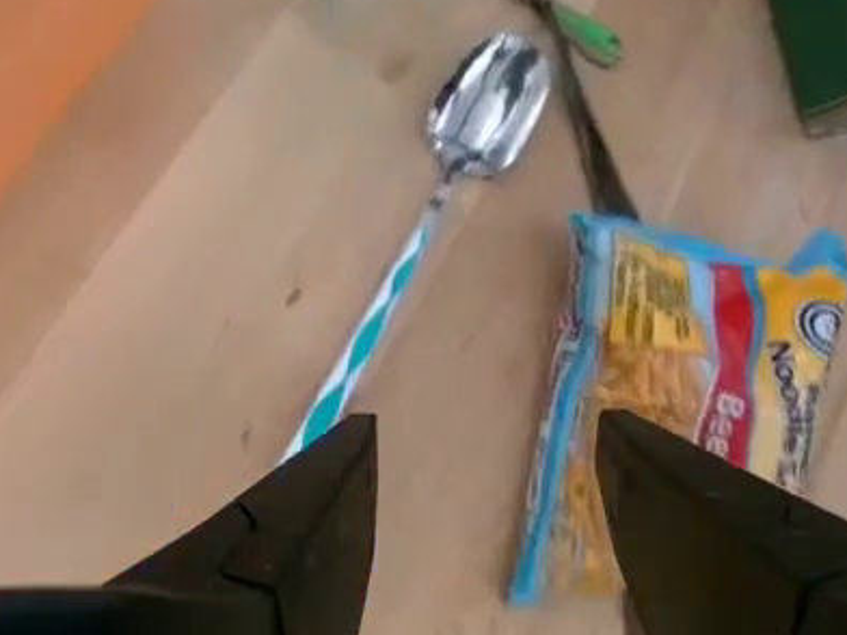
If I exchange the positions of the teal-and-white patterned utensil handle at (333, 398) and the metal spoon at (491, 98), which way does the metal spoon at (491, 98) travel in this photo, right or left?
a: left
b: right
a
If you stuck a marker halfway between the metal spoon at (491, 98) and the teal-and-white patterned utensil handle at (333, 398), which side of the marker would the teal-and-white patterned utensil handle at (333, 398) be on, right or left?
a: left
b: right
a
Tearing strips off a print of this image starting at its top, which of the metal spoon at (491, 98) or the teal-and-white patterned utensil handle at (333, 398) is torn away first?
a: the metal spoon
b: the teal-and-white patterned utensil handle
a
